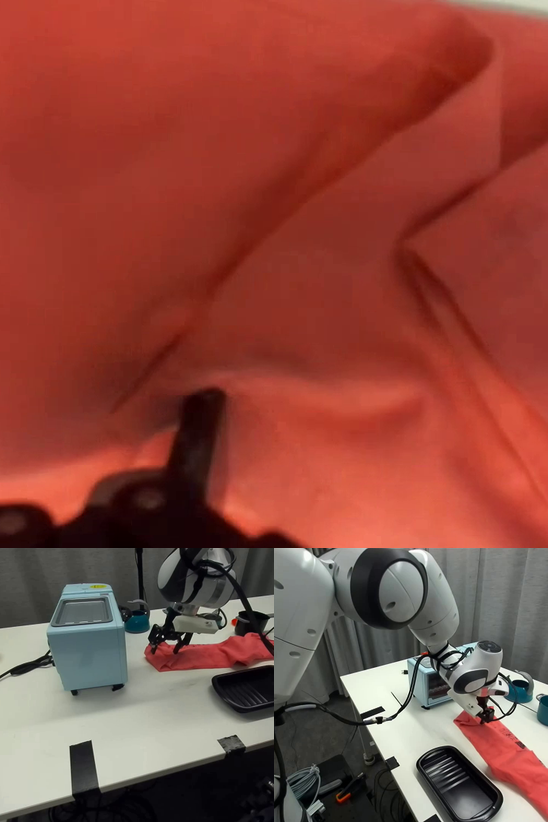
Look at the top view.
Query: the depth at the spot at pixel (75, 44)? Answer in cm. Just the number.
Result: 13.1
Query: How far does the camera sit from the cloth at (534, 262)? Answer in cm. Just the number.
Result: 15.4
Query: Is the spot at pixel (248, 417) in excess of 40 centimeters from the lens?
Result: No.
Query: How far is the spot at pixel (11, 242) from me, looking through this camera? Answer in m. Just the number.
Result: 0.138
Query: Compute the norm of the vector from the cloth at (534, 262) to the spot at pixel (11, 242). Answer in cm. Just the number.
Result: 9.7
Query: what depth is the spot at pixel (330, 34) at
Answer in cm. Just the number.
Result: 14.0
